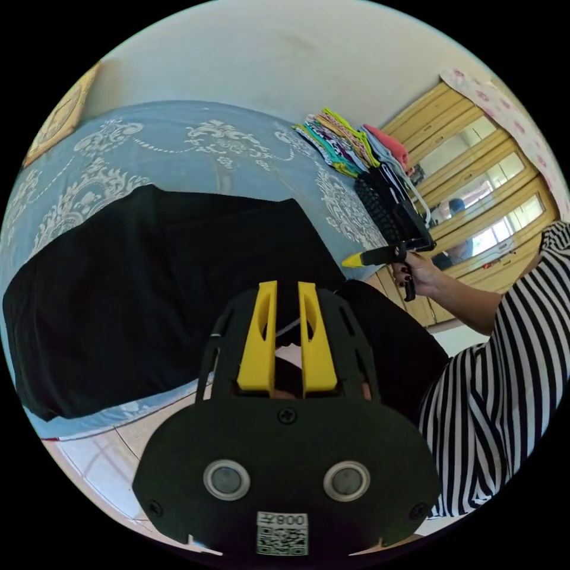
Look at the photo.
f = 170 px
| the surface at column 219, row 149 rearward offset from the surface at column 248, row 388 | 330 mm |
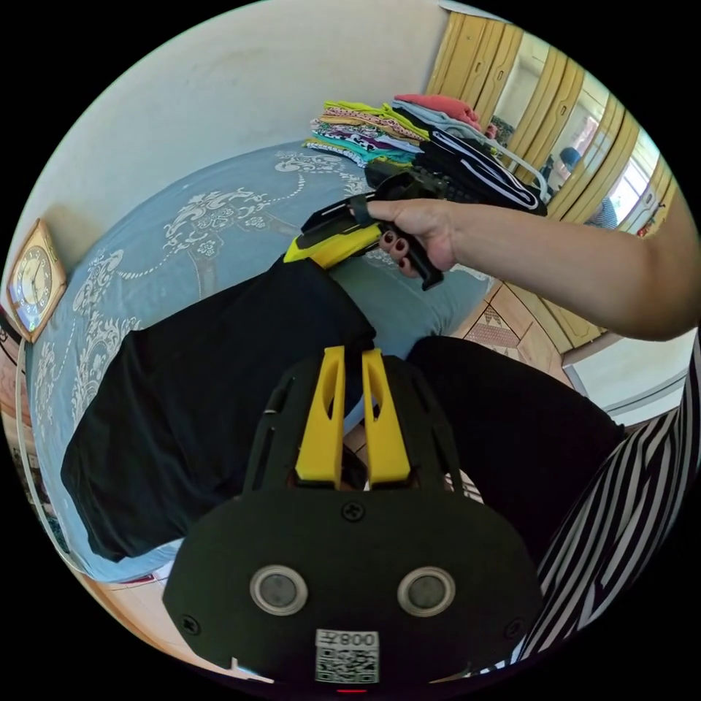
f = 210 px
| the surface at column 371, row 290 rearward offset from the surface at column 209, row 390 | 103 mm |
